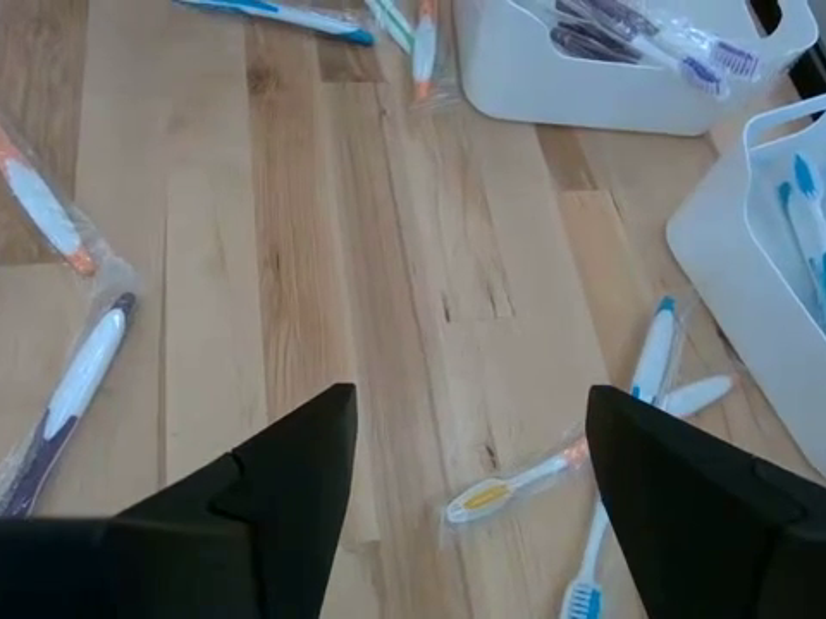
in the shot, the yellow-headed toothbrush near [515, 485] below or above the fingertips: below
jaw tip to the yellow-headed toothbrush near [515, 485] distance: 16.9 centimeters
